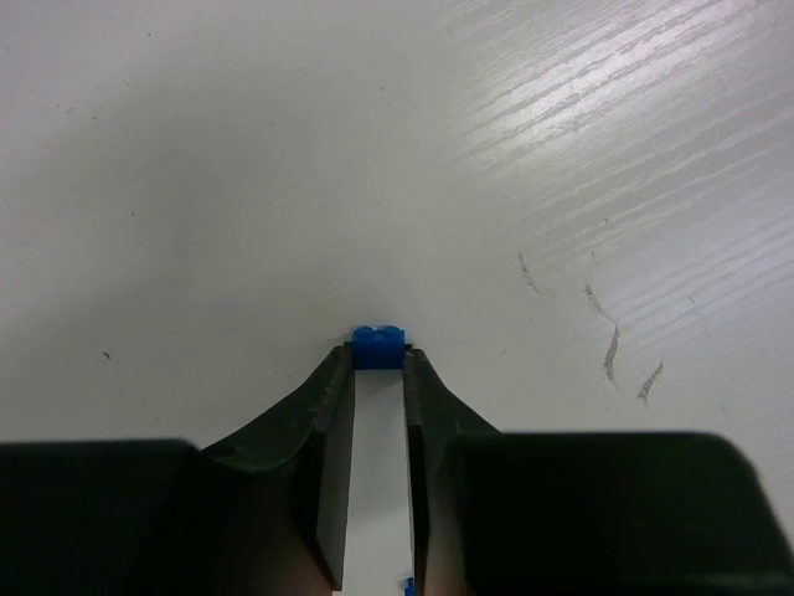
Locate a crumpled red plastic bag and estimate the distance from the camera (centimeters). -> I don't see a crumpled red plastic bag.
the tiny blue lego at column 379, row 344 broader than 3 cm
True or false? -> False
